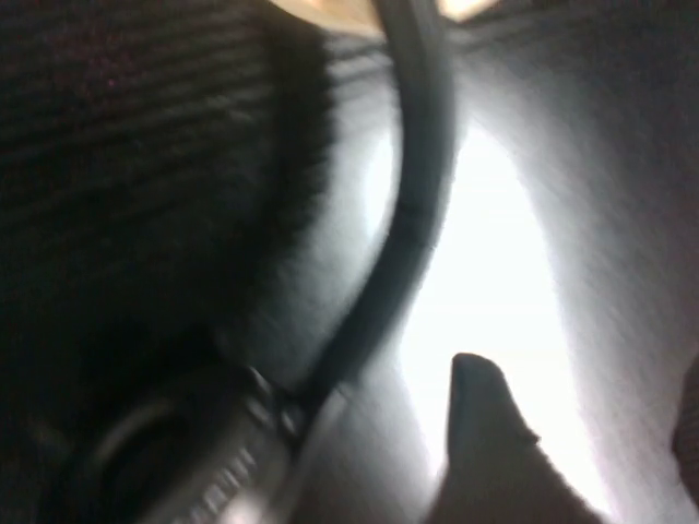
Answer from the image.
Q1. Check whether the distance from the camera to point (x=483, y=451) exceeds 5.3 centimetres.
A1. yes

